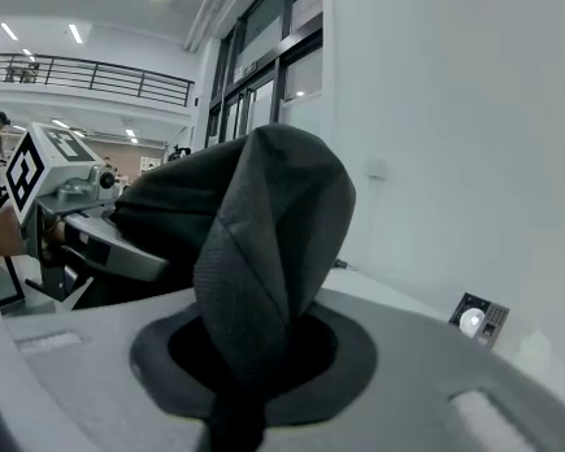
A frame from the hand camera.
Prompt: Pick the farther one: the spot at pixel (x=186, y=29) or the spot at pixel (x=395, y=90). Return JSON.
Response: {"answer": "spot at pixel (x=186, y=29)"}

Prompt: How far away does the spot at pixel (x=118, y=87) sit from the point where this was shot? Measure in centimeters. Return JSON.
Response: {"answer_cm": 280}

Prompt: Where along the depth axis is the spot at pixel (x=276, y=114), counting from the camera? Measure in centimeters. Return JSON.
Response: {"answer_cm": 190}

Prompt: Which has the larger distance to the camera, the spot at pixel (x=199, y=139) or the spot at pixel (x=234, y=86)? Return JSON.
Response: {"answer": "spot at pixel (x=199, y=139)"}

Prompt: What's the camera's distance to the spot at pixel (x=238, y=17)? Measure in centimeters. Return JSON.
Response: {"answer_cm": 250}

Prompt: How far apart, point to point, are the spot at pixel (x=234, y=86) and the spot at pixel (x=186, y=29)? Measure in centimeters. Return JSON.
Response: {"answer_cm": 298}

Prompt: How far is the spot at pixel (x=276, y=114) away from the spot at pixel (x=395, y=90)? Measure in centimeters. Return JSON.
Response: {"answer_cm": 143}

